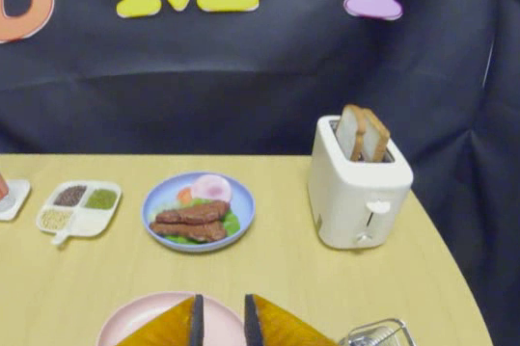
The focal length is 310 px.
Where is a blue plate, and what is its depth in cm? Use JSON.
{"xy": [162, 197], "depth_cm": 56.9}
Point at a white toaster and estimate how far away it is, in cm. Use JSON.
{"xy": [360, 190], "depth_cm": 40.2}
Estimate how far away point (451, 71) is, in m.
0.682
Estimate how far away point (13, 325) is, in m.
0.317
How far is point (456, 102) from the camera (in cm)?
73.3
